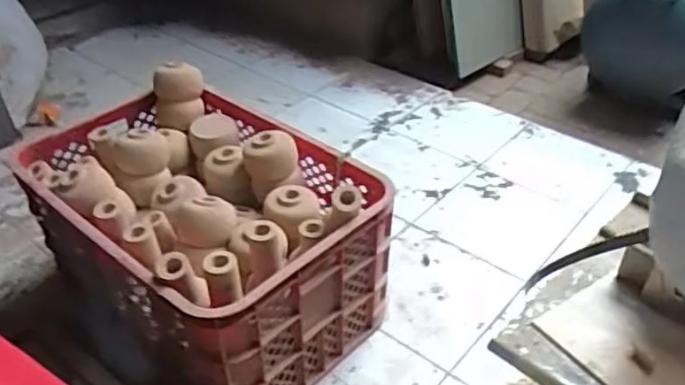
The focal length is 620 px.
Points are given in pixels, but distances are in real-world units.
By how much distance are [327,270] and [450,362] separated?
1.087 feet

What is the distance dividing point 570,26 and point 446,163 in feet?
2.564

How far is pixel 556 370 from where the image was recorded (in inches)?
27.06

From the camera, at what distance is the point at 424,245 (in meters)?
1.397

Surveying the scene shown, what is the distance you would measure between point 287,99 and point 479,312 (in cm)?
107.1

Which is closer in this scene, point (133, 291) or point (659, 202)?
point (659, 202)

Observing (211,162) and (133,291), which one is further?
(211,162)

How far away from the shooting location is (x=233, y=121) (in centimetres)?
131.3

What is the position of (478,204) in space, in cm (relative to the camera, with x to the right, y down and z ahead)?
(33.1, 2.8, 151.4)

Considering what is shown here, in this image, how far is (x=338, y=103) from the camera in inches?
77.95

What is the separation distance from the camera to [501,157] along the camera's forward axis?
1.641 m

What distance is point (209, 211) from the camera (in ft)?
3.446

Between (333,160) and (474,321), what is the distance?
419 mm

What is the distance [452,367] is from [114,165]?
0.754 meters

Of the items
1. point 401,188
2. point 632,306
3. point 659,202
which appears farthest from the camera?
point 401,188

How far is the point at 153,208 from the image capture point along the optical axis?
1.134 m

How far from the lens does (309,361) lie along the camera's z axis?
3.537 feet

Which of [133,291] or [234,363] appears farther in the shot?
[133,291]

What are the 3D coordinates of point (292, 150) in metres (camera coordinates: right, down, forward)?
(-0.094, -0.080, 1.190)

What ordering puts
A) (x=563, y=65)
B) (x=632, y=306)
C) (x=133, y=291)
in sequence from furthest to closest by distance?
(x=563, y=65)
(x=133, y=291)
(x=632, y=306)

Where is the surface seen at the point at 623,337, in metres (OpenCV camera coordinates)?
(0.329, 0.170, 0.719)

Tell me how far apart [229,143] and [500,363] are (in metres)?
0.661

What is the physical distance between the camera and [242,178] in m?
1.170
